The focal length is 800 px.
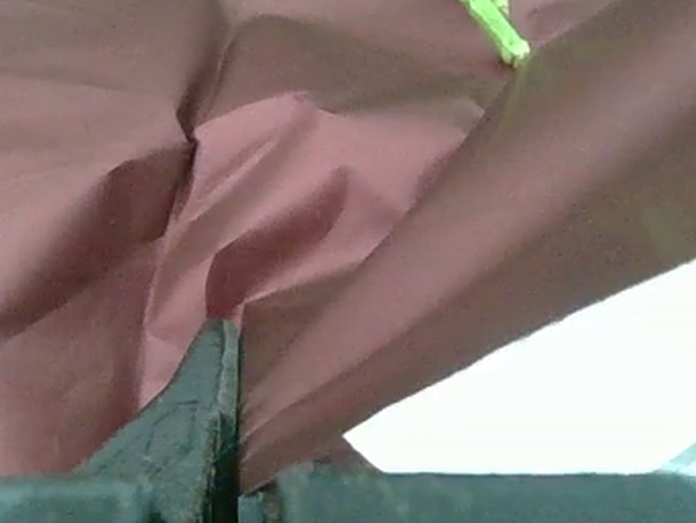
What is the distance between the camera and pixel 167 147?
195 millimetres

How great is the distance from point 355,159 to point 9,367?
10.1cm

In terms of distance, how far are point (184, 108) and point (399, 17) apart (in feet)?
0.204

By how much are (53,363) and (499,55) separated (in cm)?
14.2

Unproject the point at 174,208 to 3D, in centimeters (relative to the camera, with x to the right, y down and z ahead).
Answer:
(-4.5, -1.4, 20.0)

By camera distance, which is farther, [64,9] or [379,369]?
[64,9]

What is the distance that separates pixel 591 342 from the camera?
25.7 cm

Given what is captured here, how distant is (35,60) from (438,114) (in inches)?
4.08

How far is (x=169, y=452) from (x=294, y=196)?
0.115 metres

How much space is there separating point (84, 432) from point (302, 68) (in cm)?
10.7

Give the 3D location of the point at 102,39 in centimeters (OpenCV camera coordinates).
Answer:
(-6.2, -5.6, 19.4)

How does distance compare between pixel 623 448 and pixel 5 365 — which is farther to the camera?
pixel 623 448

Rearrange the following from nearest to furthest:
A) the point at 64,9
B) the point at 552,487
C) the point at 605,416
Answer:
the point at 552,487 < the point at 64,9 < the point at 605,416

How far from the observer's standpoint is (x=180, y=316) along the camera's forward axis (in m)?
0.195

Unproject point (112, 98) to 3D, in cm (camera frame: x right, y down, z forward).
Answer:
(-5.9, -4.1, 19.5)

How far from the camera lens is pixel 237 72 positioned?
0.661 feet

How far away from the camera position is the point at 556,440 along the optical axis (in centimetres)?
25.9

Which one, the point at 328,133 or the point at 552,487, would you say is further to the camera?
the point at 328,133

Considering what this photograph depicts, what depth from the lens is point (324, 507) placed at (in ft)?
0.112

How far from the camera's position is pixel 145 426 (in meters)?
0.094

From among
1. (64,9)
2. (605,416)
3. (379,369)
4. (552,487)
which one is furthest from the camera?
(605,416)

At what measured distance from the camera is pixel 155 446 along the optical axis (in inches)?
3.44

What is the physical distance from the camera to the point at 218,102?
0.658 ft
